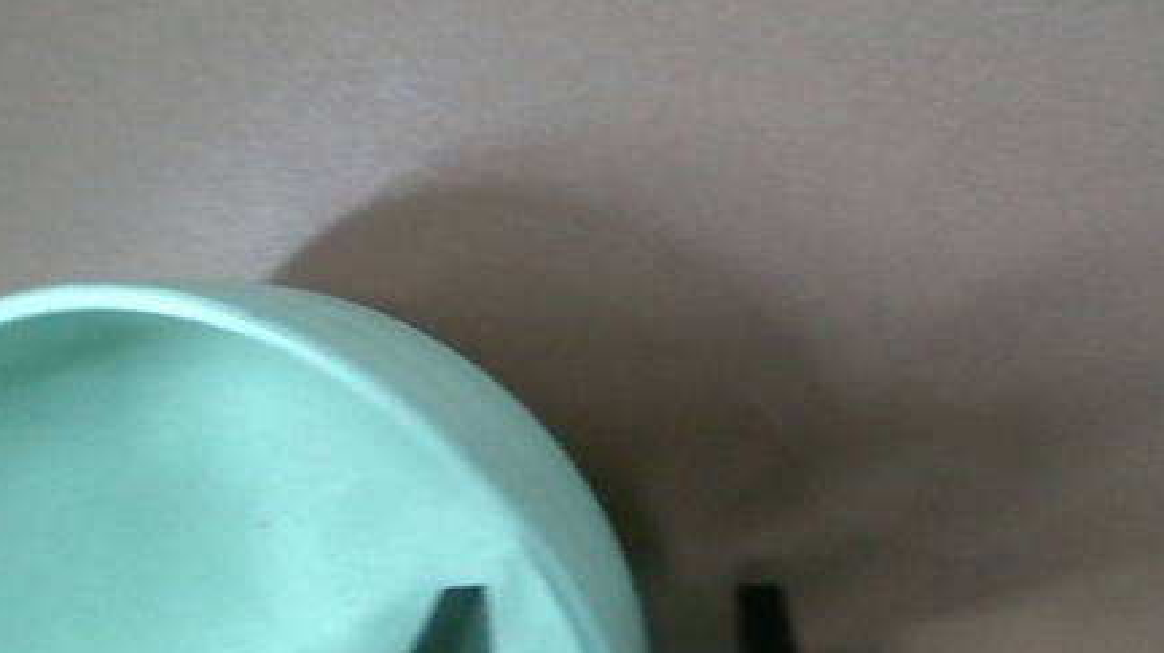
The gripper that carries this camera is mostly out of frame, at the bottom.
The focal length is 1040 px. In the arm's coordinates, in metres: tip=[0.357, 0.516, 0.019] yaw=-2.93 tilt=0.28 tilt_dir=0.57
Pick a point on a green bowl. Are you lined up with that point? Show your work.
Green bowl: pixel (122, 514)
Going straight down, the gripper lands at: (646, 576)
Error right in the picture ≈ -0.079 m
Error up in the picture ≈ 0.017 m
Picture right, in the arm's axes = (cos(yaw), sin(yaw)) = (cos(-2.93), sin(-2.93)) = (-0.978, -0.210)
Picture up, in the arm's axes = (-sin(yaw), cos(yaw)) = (0.210, -0.978)
Move = error right × picture right + error up × picture up = -0.079 × (-0.978, -0.210) + 0.017 × (0.210, -0.978) = (0.081, 0.000) m
Target = tip + move = (0.357, 0.516) + (0.081, 0.000) = (0.438, 0.516) m
Distance to move = √(0.081² + 0.000²) = 0.081 m
Lined up (within 0.02 m)? 0.081 ≥ 0.02, so no
